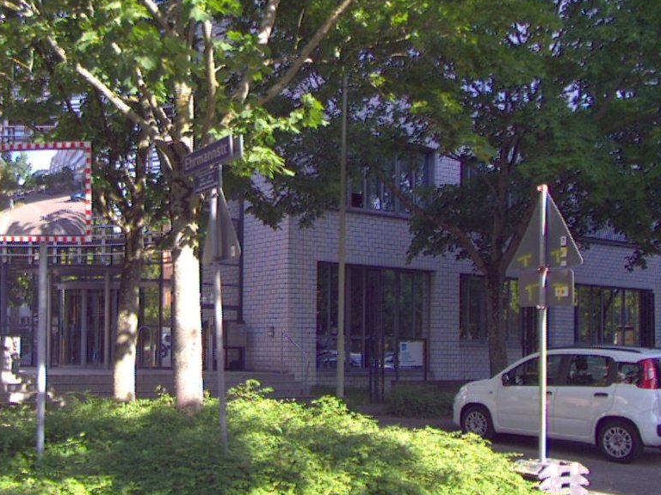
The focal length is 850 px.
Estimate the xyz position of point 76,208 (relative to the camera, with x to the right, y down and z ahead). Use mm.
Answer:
(-2414, -381, 7869)

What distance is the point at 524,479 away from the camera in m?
8.59

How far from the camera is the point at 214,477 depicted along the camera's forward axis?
7.17 metres

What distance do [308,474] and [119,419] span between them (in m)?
2.15

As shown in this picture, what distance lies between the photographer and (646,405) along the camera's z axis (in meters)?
12.4

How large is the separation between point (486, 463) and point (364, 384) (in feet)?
40.5

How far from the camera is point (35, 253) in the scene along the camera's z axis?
24.1 metres

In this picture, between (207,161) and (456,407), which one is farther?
(456,407)

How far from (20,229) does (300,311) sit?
15.2 m

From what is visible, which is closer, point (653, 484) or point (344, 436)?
point (344, 436)

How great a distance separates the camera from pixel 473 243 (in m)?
24.3

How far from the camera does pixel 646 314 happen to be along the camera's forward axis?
33.9 meters

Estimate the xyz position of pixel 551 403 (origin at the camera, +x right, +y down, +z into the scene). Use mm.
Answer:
(3147, 2224, 13216)

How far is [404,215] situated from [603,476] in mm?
13225

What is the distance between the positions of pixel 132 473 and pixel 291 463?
146 centimetres

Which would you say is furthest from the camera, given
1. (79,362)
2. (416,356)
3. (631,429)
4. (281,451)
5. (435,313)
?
(435,313)

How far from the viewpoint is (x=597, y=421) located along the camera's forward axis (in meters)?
12.7

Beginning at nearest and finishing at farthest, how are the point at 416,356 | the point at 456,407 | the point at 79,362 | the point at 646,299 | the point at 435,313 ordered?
the point at 456,407 < the point at 79,362 < the point at 416,356 < the point at 435,313 < the point at 646,299

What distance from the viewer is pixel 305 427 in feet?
27.9

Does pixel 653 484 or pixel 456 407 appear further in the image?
pixel 456 407

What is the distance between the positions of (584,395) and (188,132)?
687 centimetres

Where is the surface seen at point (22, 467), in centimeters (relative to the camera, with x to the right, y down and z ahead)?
(-281, 194, 734)

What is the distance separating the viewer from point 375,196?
25.5 meters
